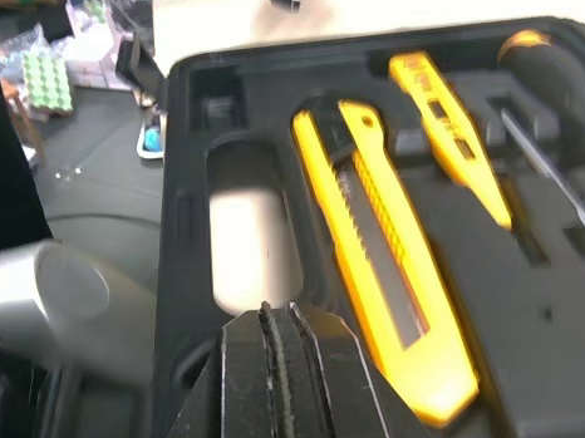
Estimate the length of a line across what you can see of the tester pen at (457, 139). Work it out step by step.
True size ≈ 1.8 cm
Endpoints: (434, 152), (475, 130)
Size in pixels = √((475 − 434)² + (152 − 130)²) = 47 px
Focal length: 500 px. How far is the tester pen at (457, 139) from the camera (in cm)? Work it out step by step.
Depth = focal length × true size ÷ size in pixels = 500 × 1.8 ÷ 47 = 19.1 cm
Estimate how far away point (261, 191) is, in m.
0.193
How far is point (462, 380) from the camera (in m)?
0.116
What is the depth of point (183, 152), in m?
0.182
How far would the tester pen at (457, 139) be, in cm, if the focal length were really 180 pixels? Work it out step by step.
Depth = focal length × true size ÷ size in pixels = 180 × 1.8 ÷ 47 = 6.9 cm
